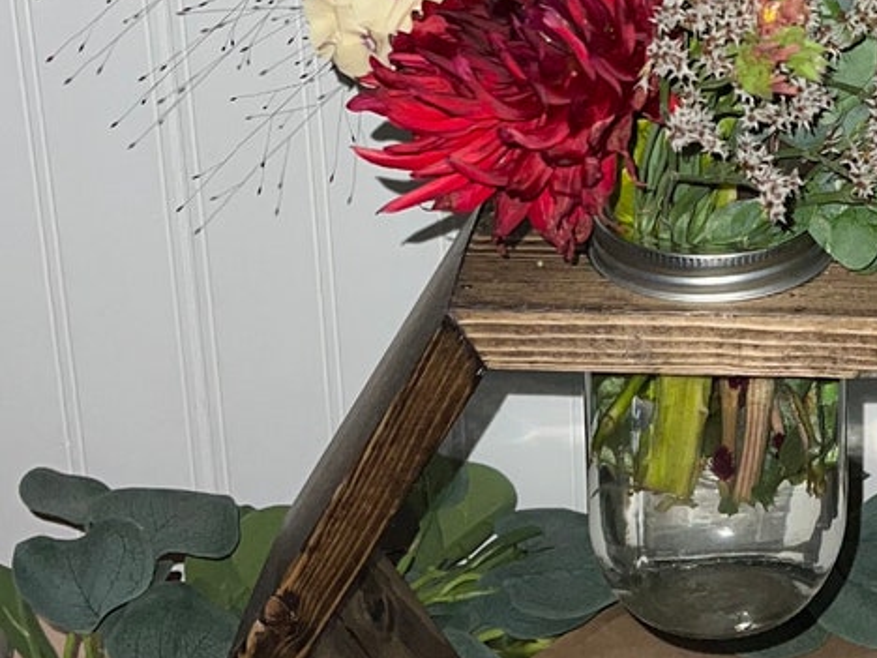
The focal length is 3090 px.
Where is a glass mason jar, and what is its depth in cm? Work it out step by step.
Position in the image: (716, 463)
Edges: (701, 252), (726, 640)
Span in pixels = √((726 − 701)² + (640 − 252)²) = 389 px
Actual span ≈ 12.5 cm
Distance = focal length × actual span / span in pixels = 3090 × 12.5 / 389 = 99.3 cm
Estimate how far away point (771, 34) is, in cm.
86.5
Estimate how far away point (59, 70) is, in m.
1.259
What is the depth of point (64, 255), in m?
1.289
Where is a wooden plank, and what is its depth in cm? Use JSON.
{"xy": [699, 340], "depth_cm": 91.2}
